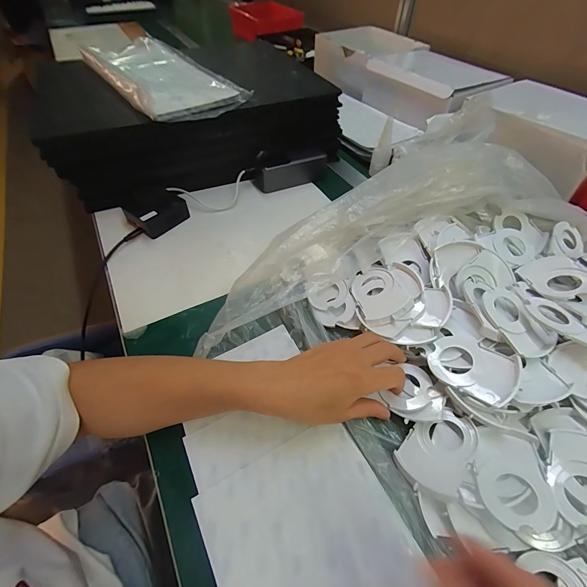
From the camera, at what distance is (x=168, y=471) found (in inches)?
11.51

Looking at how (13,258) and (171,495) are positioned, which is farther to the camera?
(13,258)

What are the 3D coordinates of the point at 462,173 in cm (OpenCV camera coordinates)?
(22.0, -15.6, 40.7)

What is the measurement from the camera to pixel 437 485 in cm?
27.0

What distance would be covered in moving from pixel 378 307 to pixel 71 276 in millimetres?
572

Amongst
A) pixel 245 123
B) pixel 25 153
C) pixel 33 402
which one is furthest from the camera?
pixel 245 123

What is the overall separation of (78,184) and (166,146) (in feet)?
0.475

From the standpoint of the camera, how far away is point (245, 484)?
283mm

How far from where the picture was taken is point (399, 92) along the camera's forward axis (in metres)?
0.679

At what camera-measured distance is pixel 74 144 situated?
0.430 meters

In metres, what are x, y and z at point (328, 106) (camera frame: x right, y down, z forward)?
(0.063, -0.340, 0.569)

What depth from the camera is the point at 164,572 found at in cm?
37.6

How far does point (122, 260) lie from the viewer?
18.06 inches

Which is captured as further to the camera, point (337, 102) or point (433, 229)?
point (337, 102)

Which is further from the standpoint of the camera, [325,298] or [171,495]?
[325,298]

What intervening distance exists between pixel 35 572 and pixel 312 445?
23.5cm

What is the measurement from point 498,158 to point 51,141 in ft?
1.943

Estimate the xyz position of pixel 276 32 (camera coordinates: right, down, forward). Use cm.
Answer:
(-6.2, -95.9, 115.2)

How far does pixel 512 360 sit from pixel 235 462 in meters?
0.285

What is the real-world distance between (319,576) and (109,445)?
0.760m

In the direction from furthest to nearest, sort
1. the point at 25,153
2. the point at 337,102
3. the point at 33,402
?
the point at 337,102, the point at 25,153, the point at 33,402

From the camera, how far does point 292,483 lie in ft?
0.934

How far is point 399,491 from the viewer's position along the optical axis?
0.924 ft
